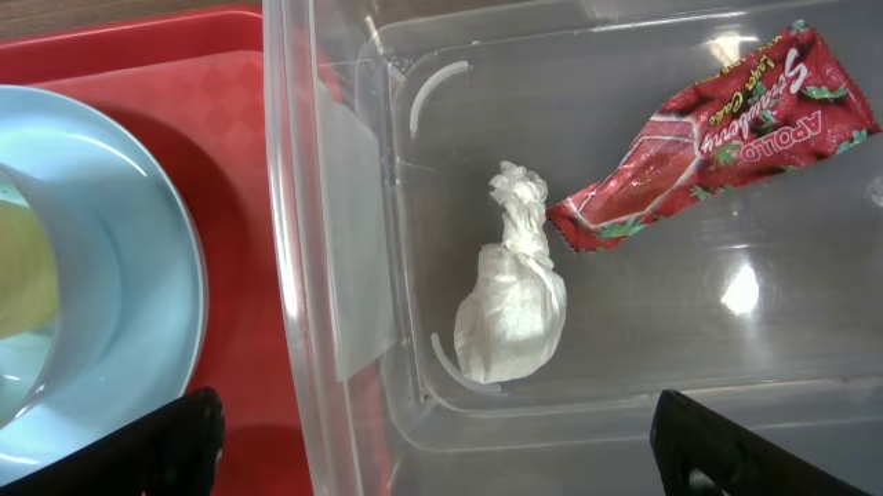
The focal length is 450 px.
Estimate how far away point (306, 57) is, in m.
0.114
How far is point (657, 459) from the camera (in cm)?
9.4
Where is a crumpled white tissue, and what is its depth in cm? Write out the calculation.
Pixel: (513, 310)
Opposite edges: (493, 382), (545, 183)
Apparent span = √((545 - 493)² + (382 - 183)²) = 206 px
True span ≈ 8.0 cm
Distance = focal length × true span / apparent span = 450 × 8.0 / 206 = 17.5 cm
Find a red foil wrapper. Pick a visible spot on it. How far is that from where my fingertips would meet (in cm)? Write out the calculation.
Where the fingertips would meet: at (436, 410), depth ≈ 9.5 cm
Red foil wrapper: at (704, 131), depth ≈ 18.2 cm
Ahead = object depth - fingertip depth = 18.2 - 9.5 = 8.7 cm
Right of the fingertips ≈ 10.9 cm
Down from the fingertips ≈ -8.2 cm
Straight-line distance = √(ahead² + right² + down²) = √(8.7² + 10.9² + (-8.2)²) = 16.2 cm
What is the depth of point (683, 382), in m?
0.195
